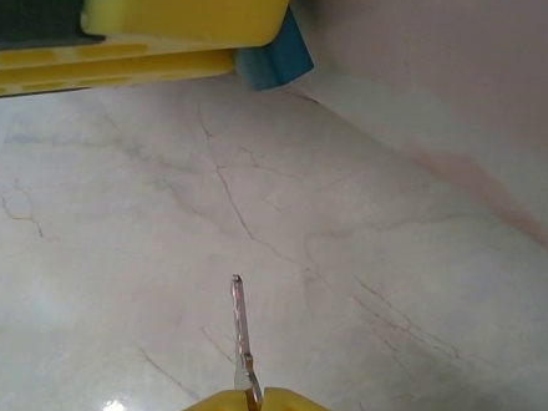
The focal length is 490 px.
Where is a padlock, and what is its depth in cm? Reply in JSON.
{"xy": [275, 55], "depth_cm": 8.4}
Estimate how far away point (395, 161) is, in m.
0.144
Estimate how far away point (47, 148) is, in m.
0.207
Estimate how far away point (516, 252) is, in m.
0.123
